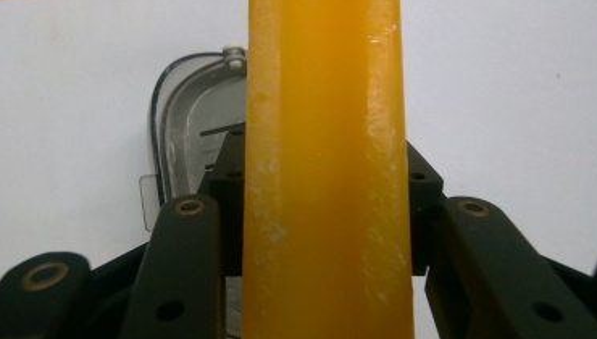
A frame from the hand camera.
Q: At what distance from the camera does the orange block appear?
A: Looks like 2.9 inches.
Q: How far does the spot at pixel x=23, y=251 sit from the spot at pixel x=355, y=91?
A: Roughly 7.2 inches in a straight line.
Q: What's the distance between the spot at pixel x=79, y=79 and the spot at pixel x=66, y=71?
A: My estimate is 0.3 inches.
